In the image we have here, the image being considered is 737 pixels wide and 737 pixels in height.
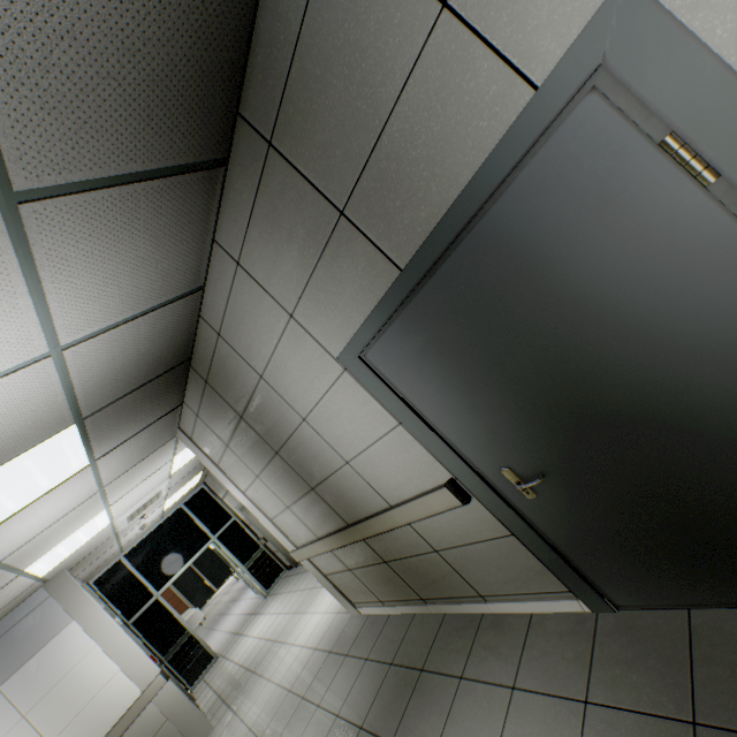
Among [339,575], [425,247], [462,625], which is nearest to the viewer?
[425,247]

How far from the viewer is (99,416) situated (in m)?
2.95

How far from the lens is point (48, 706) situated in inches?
195

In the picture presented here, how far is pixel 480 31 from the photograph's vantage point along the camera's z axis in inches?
45.1

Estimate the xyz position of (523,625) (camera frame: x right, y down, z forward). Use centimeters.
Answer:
(107, 178, 255)

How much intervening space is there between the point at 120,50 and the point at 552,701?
3500mm

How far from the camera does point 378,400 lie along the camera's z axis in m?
2.29

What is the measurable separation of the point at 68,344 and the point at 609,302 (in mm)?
2685

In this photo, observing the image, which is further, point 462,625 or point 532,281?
point 462,625

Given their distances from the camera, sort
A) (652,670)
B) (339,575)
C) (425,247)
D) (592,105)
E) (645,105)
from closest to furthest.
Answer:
(645,105) < (592,105) < (425,247) < (652,670) < (339,575)

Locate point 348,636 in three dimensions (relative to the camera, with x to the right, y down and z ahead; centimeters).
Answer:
(-24, 321, 442)

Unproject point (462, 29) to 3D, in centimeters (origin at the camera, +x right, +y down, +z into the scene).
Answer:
(30, -107, 117)

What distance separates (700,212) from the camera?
108 cm

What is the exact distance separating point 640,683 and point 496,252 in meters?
2.14

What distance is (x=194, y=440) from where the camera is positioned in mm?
4723

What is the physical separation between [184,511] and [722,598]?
34.6 feet

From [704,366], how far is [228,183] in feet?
7.67

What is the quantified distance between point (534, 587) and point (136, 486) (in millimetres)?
5276

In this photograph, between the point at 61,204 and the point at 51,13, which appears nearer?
the point at 51,13

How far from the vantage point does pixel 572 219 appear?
126cm

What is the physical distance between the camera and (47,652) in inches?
204

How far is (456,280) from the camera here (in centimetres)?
160

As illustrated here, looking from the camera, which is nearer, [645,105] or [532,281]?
[645,105]
